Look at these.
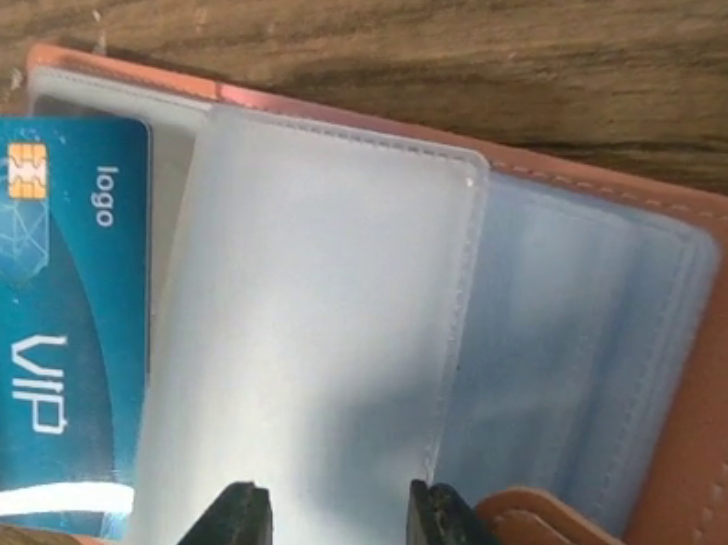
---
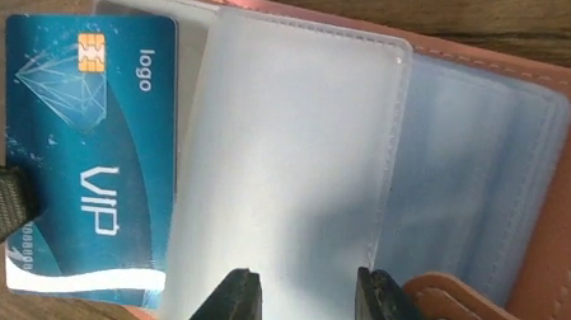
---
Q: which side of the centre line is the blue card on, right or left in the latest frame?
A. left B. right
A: A
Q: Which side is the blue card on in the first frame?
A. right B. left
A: B
